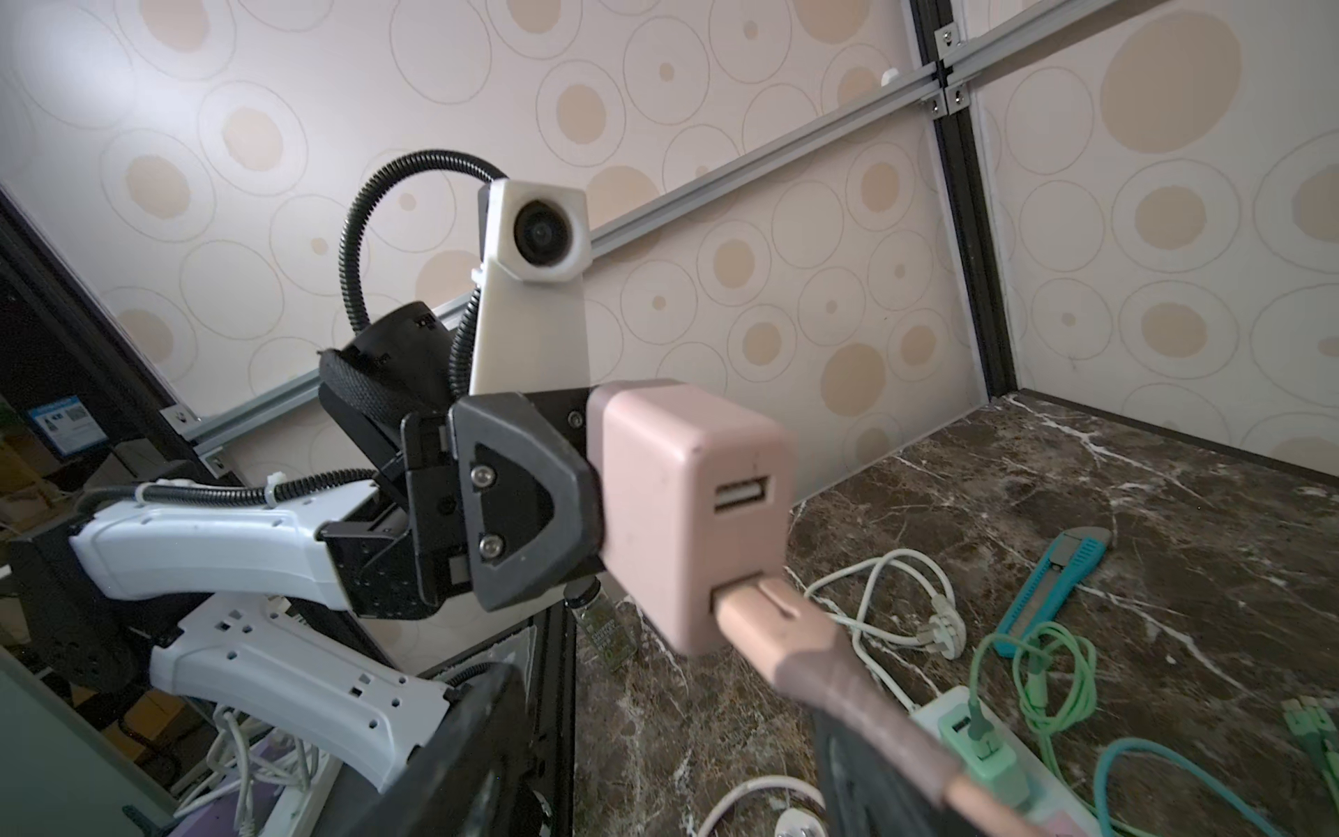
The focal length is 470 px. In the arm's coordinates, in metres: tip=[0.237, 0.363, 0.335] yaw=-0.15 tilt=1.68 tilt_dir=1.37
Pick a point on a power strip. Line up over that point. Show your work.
Power strip: at (1053, 806)
Where the gripper would land: (663, 683)
Gap right in the picture ≈ 0.130 m
Gap up in the picture ≈ 0.115 m, after correcting for the viewing angle (in raw pixels, the point is below the landing spot)
Picture right, in the arm's axes = (cos(yaw), sin(yaw)) = (cos(-0.15), sin(-0.15)) = (0.989, -0.149)
Picture up, in the arm's axes = (-sin(yaw), cos(yaw)) = (0.149, 0.989)
Move = gap right × picture right + gap up × picture up = 0.130 × (0.989, -0.149) + 0.115 × (0.149, 0.989) = (0.146, 0.094) m
Target = tip + move = (0.237, 0.363) + (0.146, 0.094) = (0.383, 0.457) m
Length of the move = √(0.146² + 0.094²) = 0.174 m
Lined up before the move (within 0.02 m)? 0.174 ≥ 0.02, so no
